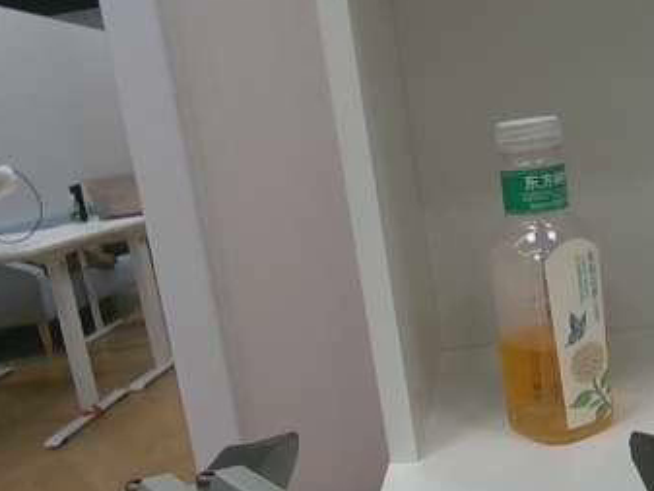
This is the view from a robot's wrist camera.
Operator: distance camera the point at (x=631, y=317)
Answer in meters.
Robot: 0.670 meters
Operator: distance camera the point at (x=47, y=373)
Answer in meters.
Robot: 4.030 meters
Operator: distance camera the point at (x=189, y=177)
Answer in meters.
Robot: 0.739 meters
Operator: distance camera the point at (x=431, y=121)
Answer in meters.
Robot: 0.681 meters
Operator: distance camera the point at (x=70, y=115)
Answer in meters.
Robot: 5.765 meters
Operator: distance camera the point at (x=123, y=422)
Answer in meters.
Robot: 3.071 meters
